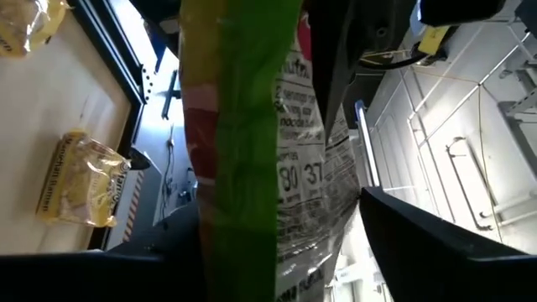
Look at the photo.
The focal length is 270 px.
Looking at the picture, what's the actual width of the packet at pixel (80, 195)?
A) 5.2 cm
B) 2.6 cm
C) 10.3 cm
=> C) 10.3 cm
Depth estimate for the packet at pixel (80, 195), please.
A) 61.5 cm
B) 34.9 cm
=> B) 34.9 cm
